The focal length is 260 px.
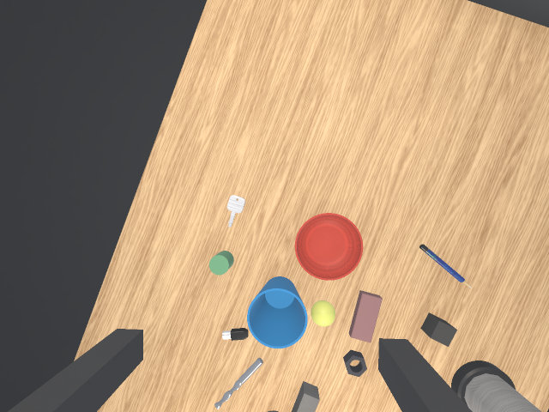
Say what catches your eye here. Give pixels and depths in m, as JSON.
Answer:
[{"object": "plug", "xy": [236, 334], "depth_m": 0.442}, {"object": "cup", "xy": [277, 314], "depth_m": 0.427}, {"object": "cylinder", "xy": [221, 263], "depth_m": 0.416}, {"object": "block", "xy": [365, 316], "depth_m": 0.425}, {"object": "bowl", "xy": [328, 246], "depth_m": 0.440}, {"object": "ball", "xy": [322, 313], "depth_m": 0.408}]

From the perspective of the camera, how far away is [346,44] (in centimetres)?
43.7

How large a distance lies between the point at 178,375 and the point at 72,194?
1438mm

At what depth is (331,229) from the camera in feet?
1.441

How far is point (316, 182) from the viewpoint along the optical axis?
17.46 inches

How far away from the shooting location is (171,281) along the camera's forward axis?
46.1 centimetres

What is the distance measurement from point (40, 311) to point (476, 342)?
2006mm

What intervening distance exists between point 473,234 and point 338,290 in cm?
24.0

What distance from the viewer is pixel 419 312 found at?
436mm

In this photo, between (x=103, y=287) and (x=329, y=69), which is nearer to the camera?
(x=329, y=69)

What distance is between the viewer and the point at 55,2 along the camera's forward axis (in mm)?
1453

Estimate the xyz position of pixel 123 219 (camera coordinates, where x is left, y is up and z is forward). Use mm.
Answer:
(838, -74, 1446)

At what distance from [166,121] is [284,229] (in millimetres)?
280

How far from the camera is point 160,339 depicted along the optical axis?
18.23 inches

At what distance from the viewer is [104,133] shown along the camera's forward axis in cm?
144.6

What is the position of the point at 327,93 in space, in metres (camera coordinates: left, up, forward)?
(-0.089, 0.191, 0.440)

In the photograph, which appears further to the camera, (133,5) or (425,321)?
(133,5)
